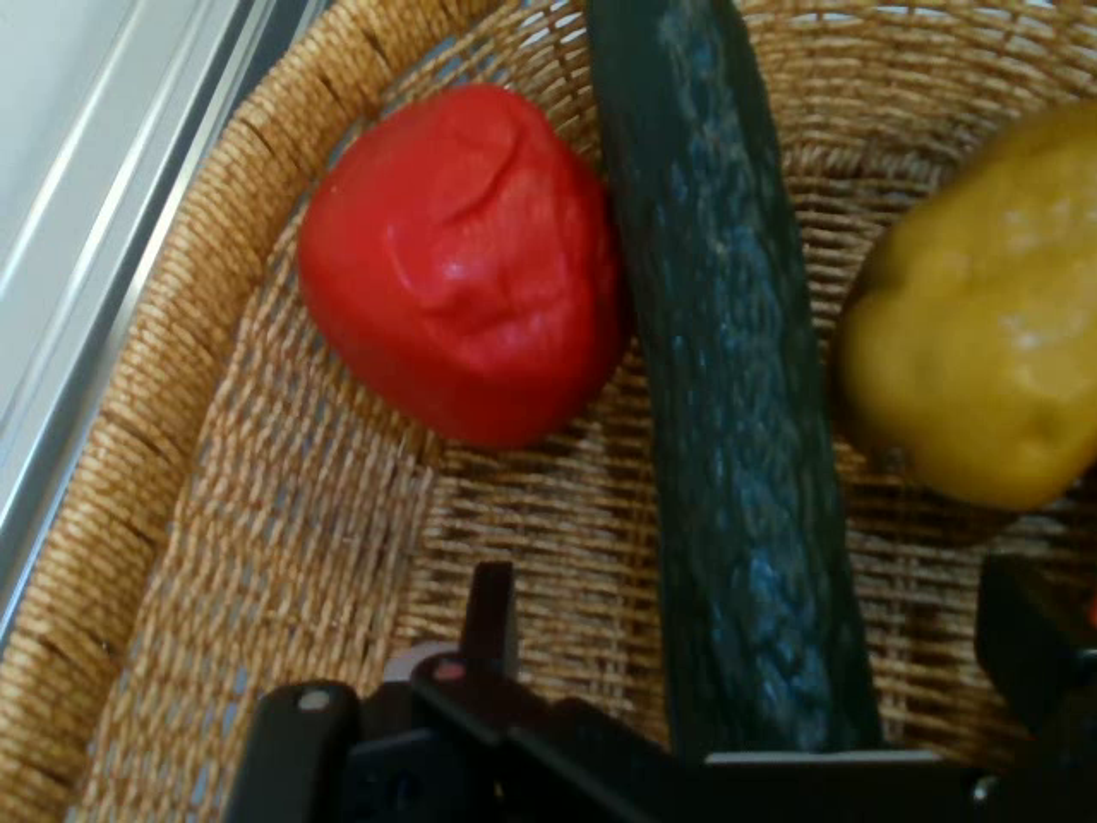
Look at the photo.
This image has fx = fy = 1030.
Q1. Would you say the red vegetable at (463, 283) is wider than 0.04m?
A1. Yes.

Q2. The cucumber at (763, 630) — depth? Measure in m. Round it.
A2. Roughly 0.17m.

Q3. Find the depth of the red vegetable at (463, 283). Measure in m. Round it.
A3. Roughly 0.20m.

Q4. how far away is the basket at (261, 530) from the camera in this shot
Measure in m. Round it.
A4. Roughly 0.23m.

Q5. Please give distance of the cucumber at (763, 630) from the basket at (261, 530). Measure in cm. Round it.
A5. Roughly 12cm.

